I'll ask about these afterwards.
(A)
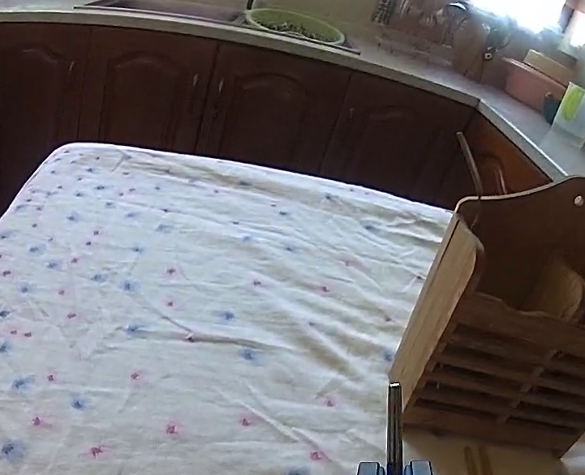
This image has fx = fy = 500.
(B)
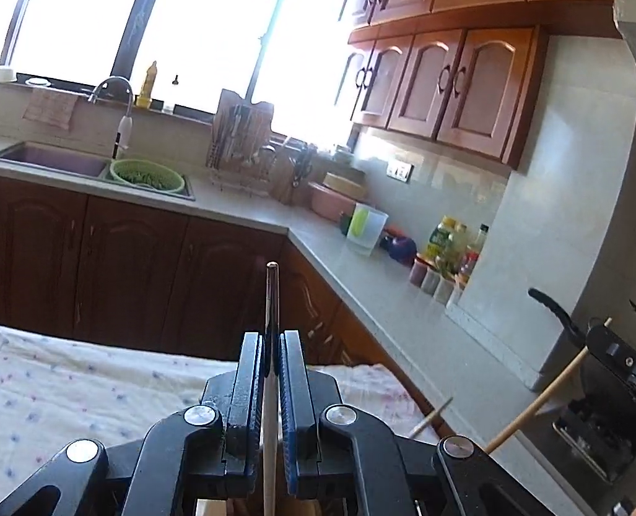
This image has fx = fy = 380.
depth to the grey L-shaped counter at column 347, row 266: 3.9 ft.
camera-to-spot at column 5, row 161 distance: 3.1 ft.
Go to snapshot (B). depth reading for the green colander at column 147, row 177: 4.4 ft.
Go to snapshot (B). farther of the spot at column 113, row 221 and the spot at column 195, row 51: The spot at column 195, row 51.
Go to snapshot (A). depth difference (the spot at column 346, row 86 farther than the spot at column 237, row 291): 3.0 ft.
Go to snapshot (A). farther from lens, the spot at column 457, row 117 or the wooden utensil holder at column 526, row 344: The spot at column 457, row 117.
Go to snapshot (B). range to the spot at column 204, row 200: 4.4 ft.
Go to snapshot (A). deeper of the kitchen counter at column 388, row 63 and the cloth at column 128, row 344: The kitchen counter.
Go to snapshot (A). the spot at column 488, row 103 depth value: 4.2 ft.
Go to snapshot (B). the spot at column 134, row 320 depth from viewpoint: 4.3 ft.
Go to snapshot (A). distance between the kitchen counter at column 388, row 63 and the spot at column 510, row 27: 2.0 ft.
